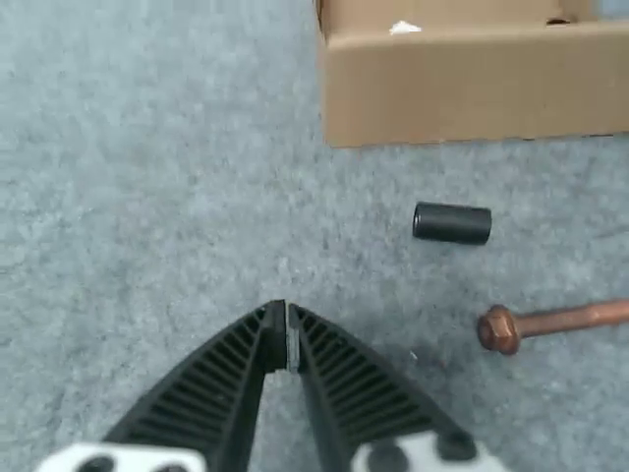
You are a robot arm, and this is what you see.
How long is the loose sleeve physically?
around 36 mm
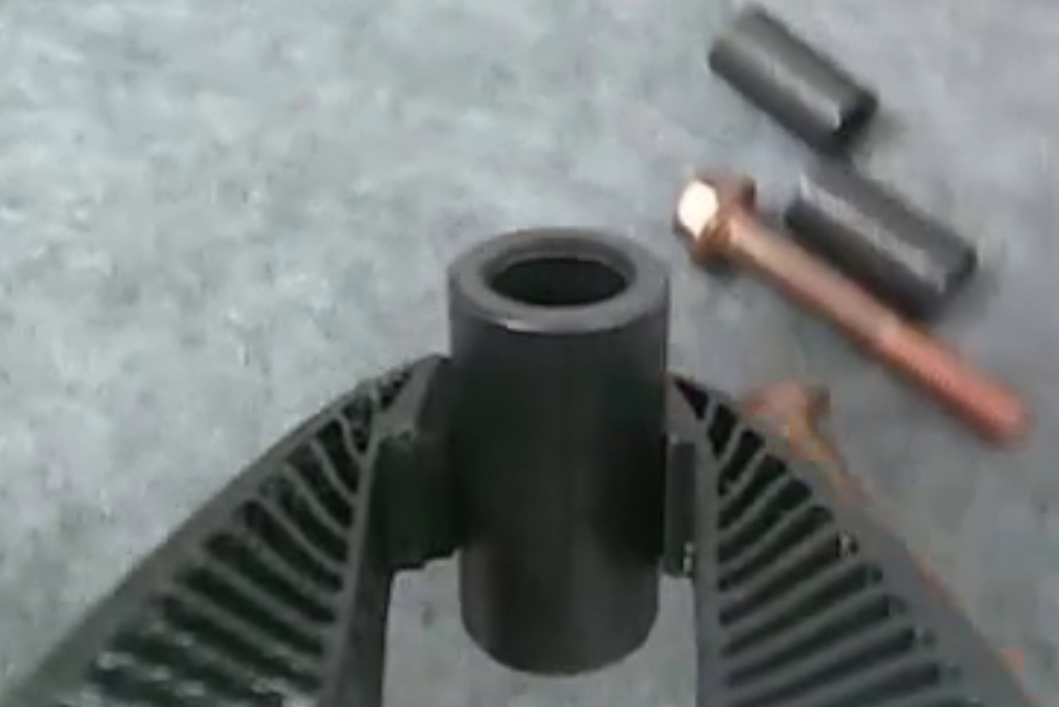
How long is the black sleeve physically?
around 42 mm
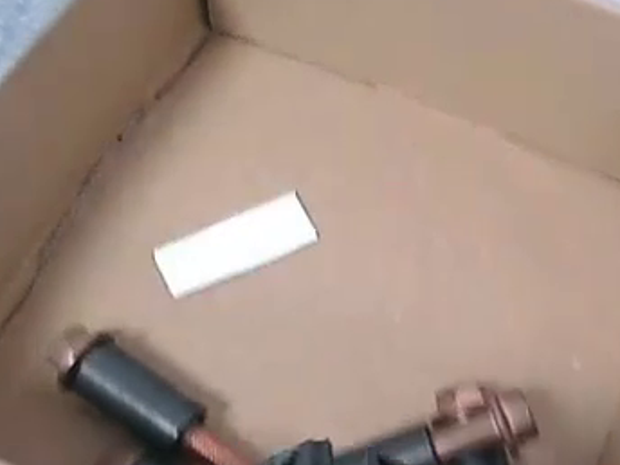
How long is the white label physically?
around 52 mm
